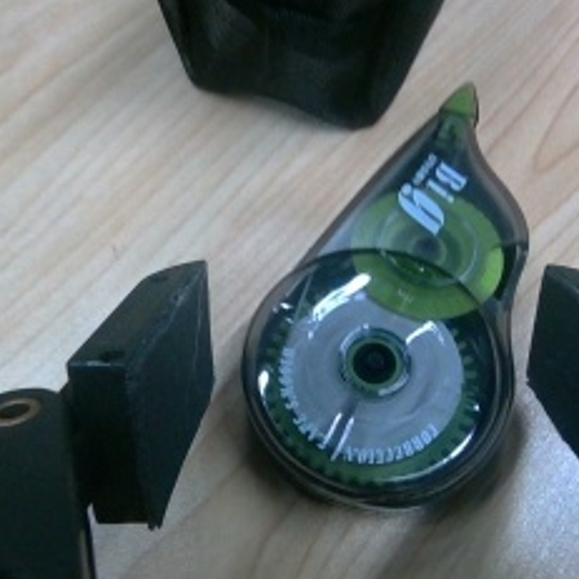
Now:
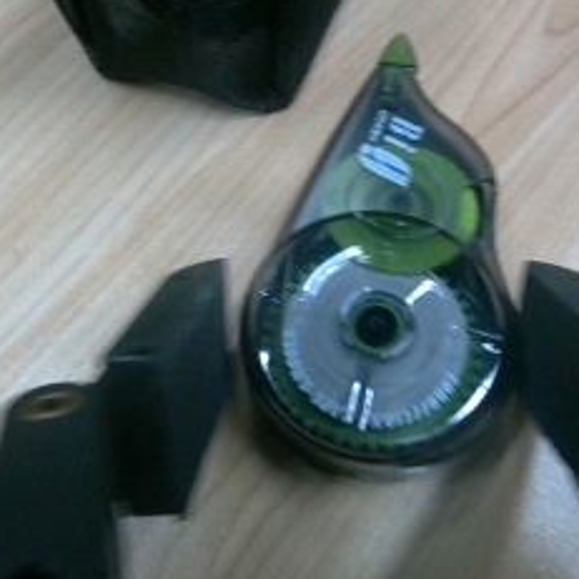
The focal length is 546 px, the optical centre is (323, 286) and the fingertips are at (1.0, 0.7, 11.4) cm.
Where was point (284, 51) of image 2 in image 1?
[380, 70]
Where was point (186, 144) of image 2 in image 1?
[275, 154]
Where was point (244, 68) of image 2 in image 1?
[335, 85]
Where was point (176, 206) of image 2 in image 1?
[267, 214]
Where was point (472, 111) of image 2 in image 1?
[549, 138]
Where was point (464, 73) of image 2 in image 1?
[540, 102]
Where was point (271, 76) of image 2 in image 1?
[364, 93]
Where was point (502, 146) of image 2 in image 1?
[578, 173]
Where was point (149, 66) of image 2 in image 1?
[239, 77]
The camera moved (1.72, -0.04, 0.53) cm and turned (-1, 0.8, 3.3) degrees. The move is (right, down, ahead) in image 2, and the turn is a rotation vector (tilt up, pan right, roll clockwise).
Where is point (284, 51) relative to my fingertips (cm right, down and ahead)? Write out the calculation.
In image 1: (380, 70)
Lens distortion: small
With the camera's turn undone = (380, 70) rotated by (1, -0.8, -3.3) degrees = (360, 56)
Parallax in x = 360 − 284 = 76 px
Pixels from centre = 360 − 323 = 37 px
Depth = (focal length × move right − pixels from centre × move ahead) ÷ parallax = (546 × 1.72 − 37 × 0.53) ÷ 76 = (939.12 − 19.61) ÷ 76 = 919.51 ÷ 76 = 12.1 cm
Right of the camera = (x − centre x) × depth ÷ focal length = (284 − 323) × 12.1 ÷ 546 = -0.9 cm
Down from the camera = (y − centre y) × depth ÷ focal length = (51 − 286) × 12.1 ÷ 546 = -5.2 cm
Offset = (right, down, depth) − fingertips = (-0.9, -5.2, 12.1) − (1.0, 0.7, 11.4) = (-1.9, -5.9, 0.7) cm
Is that point where the fingertips would close? no
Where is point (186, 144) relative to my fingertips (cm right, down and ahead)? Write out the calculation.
In image 1: (275, 154)
Lens distortion: small
With the camera's turn undone = (275, 154) rotated by (1, -0.8, -3.3) degrees = (259, 147)
Parallax in x = 259 − 186 = 73 px
Pixels from centre = 259 − 323 = -64 px
Depth = (focal length × move right − pixels from centre × move ahead) ÷ parallax = (546 × 1.72 − (-64) × 0.53) ÷ 73 = (939.12 − (-33.92)) ÷ 73 = 973.04 ÷ 73 = 13.3 cm
Right of the camera = (x − centre x) × depth ÷ focal length = (186 − 323) × 13.3 ÷ 546 = -3.3 cm
Down from the camera = (y − centre y) × depth ÷ focal length = (144 − 286) × 13.3 ÷ 546 = -3.5 cm
Offset = (right, down, depth) − fingertips = (-3.3, -3.5, 13.3) − (1.0, 0.7, 11.4) = (-4.3, -4.2, 1.9) cm
Is that point where the fingertips would close? no
